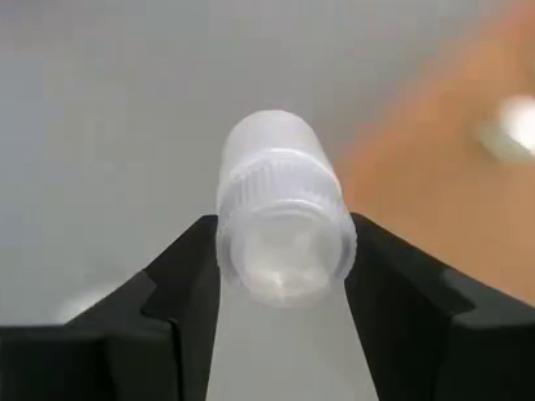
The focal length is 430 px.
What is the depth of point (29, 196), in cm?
38.3
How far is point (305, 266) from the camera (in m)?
0.10
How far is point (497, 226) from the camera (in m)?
0.31
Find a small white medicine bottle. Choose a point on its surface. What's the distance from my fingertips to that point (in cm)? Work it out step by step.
Where the fingertips would meet: pixel (293, 240), depth ≈ 10.9 cm
Small white medicine bottle: pixel (281, 209), depth ≈ 9.8 cm
Forward = object depth − fingertip depth = 9.8 − 10.9 = -1.1 cm
Right of the fingertips ≈ -0.4 cm
Down from the fingertips ≈ -0.9 cm
Total distance = √(forward² + right² + down²) = √((-1.1)² + (-0.4)² + (-0.9)²) = 1.5 cm
